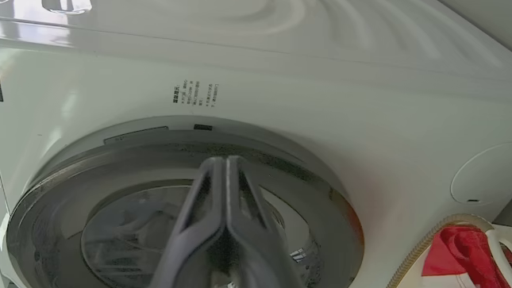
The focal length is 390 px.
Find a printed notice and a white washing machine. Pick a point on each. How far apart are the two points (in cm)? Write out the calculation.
Printed notice: pixel (194, 93), depth ≈ 40.4 cm
White washing machine: pixel (84, 63), depth ≈ 39.0 cm
Difference in the image plane ≈ 11.3 cm
Depth difference = 40.4 − 39.0 = 1.4 cm
Straight-line distance = √(difference in the image plane² + depth difference²) = √(11.3² + 1.4²) = 11.4 cm
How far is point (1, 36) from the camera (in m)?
0.390
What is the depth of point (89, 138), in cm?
43.6
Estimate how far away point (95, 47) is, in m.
0.397
